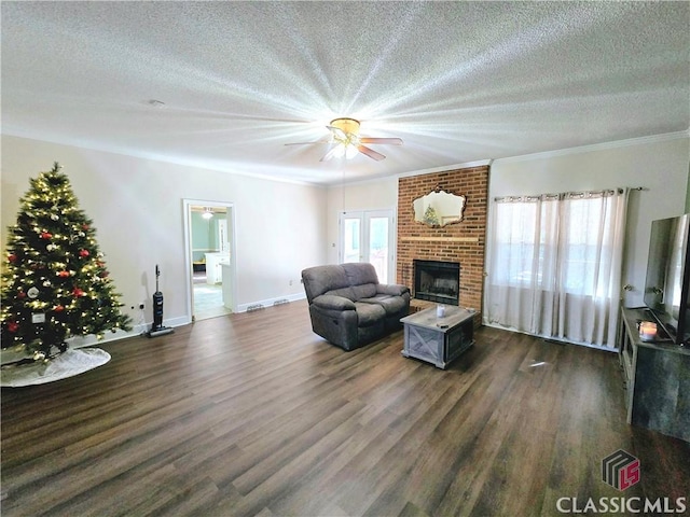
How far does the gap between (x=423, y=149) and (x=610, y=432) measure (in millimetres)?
3415

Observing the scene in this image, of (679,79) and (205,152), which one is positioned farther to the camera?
(205,152)

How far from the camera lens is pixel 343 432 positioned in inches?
86.4

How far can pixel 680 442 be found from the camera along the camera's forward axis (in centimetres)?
211

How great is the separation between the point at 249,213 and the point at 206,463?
4.39m

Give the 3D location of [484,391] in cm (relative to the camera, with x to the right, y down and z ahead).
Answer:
(133, 127, 276)

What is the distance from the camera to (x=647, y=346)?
226 cm

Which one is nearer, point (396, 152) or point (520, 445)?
point (520, 445)

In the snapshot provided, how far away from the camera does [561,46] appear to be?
5.65ft

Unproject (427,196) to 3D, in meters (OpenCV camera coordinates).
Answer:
(1.50, -1.12, 5.25)

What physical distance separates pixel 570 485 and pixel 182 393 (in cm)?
304

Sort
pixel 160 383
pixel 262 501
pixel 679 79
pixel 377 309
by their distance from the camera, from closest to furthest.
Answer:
pixel 262 501
pixel 679 79
pixel 160 383
pixel 377 309

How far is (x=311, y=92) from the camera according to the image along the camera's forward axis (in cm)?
227

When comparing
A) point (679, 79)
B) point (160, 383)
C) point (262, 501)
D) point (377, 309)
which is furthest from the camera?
point (377, 309)

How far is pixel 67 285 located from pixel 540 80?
4.82m

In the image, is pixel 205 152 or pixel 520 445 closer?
pixel 520 445

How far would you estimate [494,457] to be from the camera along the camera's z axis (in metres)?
1.96

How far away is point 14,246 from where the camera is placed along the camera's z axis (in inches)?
115

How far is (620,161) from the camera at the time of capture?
3.52m

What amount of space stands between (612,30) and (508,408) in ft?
8.87

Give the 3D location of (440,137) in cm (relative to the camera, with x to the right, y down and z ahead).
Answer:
(112, -142, 339)

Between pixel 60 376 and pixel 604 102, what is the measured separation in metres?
5.76

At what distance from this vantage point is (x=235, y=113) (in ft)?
8.87
